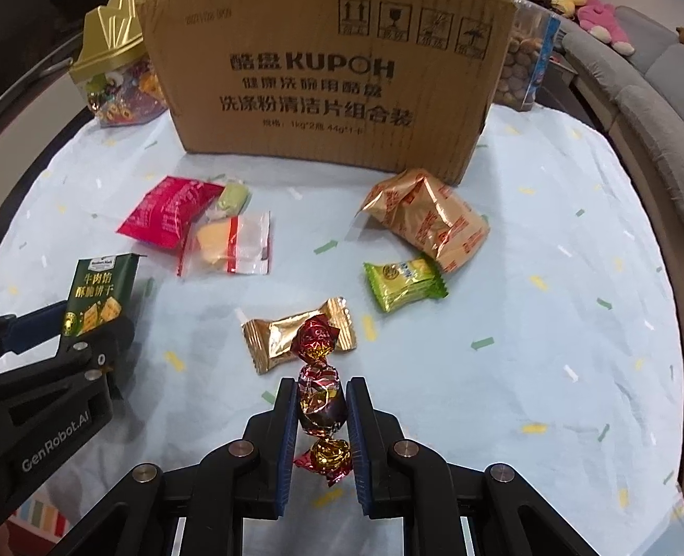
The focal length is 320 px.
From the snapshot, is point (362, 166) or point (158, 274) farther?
point (362, 166)

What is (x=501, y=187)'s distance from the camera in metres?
0.238

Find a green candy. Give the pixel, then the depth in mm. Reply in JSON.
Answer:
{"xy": [403, 280], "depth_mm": 177}

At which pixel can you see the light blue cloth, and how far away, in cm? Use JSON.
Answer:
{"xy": [553, 307], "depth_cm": 18.5}

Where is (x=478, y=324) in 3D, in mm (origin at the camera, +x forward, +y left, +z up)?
(178, -81, -27)

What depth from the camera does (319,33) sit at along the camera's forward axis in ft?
0.478

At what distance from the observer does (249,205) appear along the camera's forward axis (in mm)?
219

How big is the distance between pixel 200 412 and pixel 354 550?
0.109 metres

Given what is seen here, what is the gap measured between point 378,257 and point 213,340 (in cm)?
11.1

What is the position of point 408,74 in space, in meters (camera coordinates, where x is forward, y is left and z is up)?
(0.161, -0.041, 0.121)

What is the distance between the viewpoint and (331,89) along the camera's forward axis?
0.181 m

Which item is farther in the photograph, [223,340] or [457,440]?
[223,340]

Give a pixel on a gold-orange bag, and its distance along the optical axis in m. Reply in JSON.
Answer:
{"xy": [428, 220], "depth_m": 0.175}

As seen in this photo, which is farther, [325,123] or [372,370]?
[325,123]

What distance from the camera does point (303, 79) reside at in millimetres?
177

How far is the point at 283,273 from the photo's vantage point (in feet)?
0.632

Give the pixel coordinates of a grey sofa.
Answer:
[671,97]

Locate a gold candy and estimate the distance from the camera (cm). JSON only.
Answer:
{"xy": [276, 341], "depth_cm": 16.3}

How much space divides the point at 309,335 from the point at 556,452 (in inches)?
6.37

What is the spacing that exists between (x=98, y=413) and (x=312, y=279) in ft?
0.450

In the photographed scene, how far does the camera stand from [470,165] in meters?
0.249

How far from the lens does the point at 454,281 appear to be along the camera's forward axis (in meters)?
0.192
